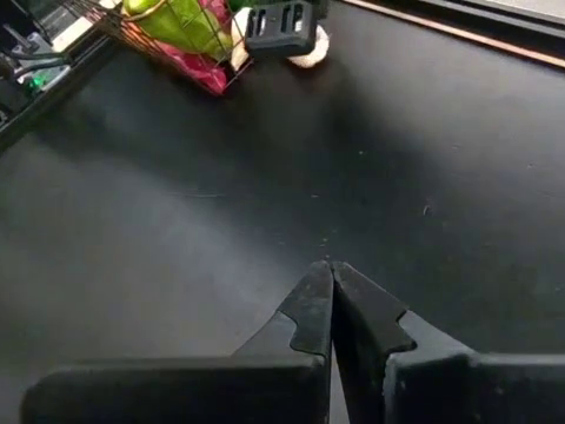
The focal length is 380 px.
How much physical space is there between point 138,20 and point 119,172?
16.9 centimetres

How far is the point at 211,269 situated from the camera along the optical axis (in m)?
0.320

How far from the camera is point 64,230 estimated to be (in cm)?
41.5

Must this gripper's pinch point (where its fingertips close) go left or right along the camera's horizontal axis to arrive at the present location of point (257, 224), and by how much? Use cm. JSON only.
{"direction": "left", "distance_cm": 3.6}

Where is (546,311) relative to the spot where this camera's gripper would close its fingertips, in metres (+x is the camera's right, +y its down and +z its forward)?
(0.141, 0.040, 0.109)

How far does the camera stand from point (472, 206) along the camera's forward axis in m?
0.264

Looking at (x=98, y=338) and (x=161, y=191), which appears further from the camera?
(x=161, y=191)

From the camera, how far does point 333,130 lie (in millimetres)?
345

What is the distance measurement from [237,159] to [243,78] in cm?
11.6

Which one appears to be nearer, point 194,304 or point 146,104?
point 194,304

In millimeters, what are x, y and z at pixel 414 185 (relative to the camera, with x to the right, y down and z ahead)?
(102, -20, 289)

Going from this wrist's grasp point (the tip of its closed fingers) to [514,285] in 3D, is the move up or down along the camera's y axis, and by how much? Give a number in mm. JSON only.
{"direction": "down", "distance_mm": 27}

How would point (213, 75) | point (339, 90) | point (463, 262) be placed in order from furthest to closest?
point (213, 75) → point (339, 90) → point (463, 262)

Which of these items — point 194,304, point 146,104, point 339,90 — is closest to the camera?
point 194,304

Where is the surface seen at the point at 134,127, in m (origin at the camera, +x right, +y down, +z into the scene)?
(-0.174, -0.100, 0.459)

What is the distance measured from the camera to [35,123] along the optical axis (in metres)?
0.553

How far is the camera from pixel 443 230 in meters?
0.264

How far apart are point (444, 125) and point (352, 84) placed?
10.2 cm

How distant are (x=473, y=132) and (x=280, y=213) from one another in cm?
16.7

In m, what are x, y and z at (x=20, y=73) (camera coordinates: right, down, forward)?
(-0.375, -0.198, 0.559)

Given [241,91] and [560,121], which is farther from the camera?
[241,91]

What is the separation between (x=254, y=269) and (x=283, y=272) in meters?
0.025

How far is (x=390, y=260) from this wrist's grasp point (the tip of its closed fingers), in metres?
0.171

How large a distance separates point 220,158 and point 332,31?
0.621ft

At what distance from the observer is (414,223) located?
0.275 meters

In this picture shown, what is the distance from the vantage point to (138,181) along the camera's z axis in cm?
40.8

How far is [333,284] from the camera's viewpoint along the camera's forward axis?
0.286ft
